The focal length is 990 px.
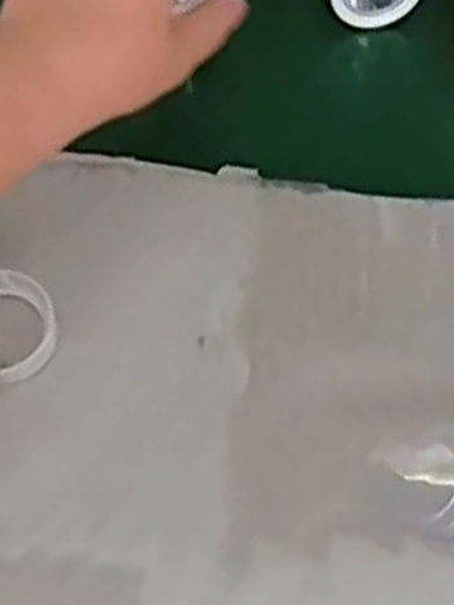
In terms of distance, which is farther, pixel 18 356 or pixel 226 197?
pixel 226 197

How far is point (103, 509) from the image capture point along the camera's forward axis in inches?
16.69

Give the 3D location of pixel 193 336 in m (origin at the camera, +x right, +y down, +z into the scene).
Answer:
(-0.016, 0.016, 0.464)

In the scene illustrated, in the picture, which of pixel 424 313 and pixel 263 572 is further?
pixel 424 313

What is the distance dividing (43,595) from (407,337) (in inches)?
7.74

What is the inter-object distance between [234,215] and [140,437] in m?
0.124

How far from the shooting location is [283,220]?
492 mm

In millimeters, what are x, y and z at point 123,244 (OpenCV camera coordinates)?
(-50, -27, 494)

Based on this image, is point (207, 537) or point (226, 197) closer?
point (207, 537)

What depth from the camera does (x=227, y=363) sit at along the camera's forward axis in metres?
0.457

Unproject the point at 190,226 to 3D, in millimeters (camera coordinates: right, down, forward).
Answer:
(-17, -36, 498)

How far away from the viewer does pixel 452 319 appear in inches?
17.87

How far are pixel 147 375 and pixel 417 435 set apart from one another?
0.126 meters

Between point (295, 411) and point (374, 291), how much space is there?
0.226 feet

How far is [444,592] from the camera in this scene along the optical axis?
0.403 metres

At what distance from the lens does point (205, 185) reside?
508mm

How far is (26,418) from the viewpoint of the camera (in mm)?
446

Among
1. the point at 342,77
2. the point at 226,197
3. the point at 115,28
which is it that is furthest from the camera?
the point at 342,77

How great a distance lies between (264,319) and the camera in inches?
18.34

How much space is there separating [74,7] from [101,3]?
11 mm

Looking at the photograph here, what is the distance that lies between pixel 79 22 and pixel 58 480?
0.187 m

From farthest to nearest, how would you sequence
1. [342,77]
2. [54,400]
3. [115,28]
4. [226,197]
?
1. [342,77]
2. [226,197]
3. [54,400]
4. [115,28]

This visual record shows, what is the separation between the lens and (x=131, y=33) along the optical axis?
412 millimetres
